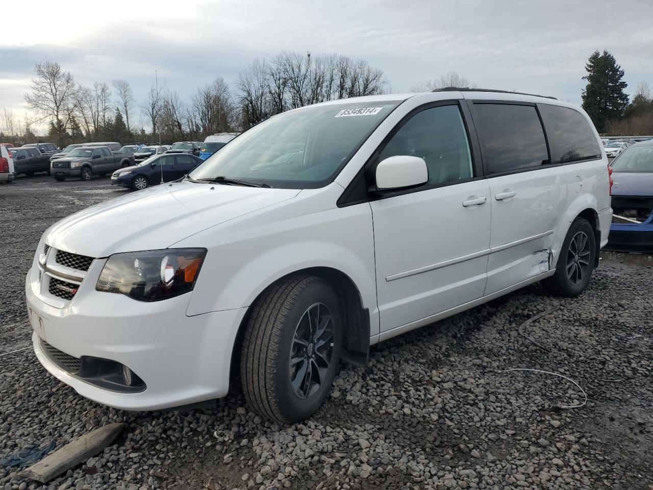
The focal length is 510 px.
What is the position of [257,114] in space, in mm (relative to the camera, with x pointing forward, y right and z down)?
(57781, -7789, -14795)

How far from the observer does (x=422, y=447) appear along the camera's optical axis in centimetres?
252

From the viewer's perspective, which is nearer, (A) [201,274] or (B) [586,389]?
(A) [201,274]

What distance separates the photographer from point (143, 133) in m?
72.2

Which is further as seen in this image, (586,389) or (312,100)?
(312,100)

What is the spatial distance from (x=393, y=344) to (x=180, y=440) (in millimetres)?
1674

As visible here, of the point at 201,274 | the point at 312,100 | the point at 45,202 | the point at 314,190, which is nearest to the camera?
the point at 201,274

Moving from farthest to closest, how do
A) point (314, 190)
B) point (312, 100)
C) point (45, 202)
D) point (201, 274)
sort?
point (312, 100) > point (45, 202) > point (314, 190) > point (201, 274)

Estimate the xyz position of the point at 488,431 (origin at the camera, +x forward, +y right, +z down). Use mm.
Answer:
(2662, 847, 972)

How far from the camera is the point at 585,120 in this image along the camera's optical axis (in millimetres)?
4973

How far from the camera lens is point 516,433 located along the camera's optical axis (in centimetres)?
263

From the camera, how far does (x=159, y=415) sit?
283 cm

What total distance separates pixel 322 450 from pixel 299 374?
392mm

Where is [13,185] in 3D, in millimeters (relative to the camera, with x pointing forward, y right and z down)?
(23312, -14357, -2722)

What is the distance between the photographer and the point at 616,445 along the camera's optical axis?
8.25ft

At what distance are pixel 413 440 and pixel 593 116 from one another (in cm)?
7697

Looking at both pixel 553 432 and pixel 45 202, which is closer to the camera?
pixel 553 432

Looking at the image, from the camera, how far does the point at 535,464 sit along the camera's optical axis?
2.38 m

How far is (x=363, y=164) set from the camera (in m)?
2.89

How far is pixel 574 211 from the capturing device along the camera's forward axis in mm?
4434

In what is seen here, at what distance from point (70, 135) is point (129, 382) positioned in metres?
69.2

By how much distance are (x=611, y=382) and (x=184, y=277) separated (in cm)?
268

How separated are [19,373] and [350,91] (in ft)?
213
